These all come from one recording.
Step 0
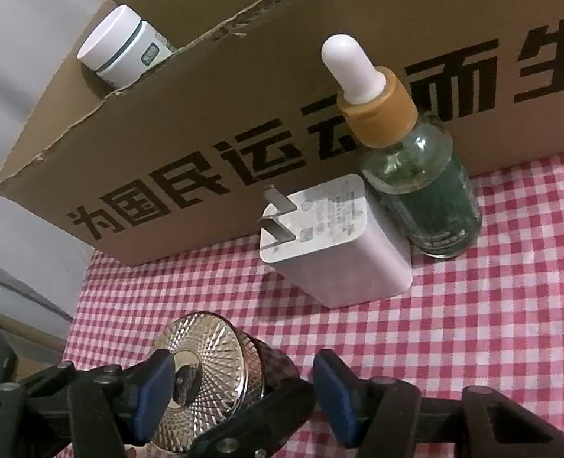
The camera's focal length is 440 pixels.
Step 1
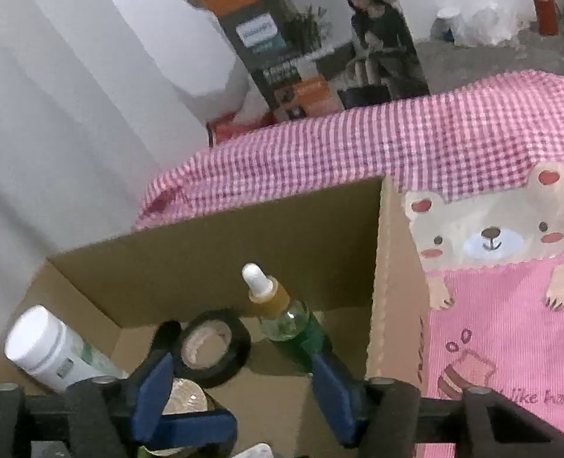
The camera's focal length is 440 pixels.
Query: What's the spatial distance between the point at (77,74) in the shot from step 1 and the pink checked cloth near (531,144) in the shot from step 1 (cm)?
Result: 140.4 cm.
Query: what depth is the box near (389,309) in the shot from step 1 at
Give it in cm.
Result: 18.1 cm.
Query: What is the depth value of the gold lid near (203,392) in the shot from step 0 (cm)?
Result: 13.7 cm.
